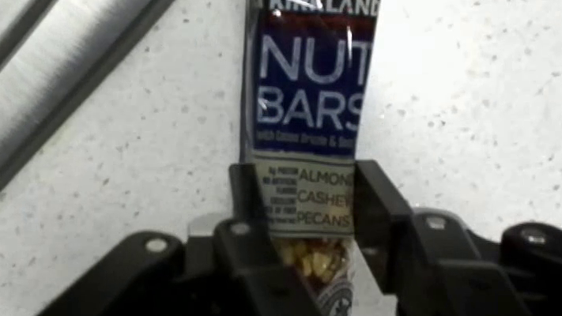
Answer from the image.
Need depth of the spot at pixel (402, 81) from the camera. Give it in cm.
Approximately 22.1 cm.
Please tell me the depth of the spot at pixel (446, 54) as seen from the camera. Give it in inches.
Approximately 8.7 in.
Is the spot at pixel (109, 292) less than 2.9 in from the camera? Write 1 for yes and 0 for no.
0
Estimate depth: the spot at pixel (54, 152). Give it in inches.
Approximately 8.1 in.
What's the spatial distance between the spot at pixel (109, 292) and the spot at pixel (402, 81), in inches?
Approximately 5.9 in.
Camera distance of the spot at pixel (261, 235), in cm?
Approximately 12.4 cm.
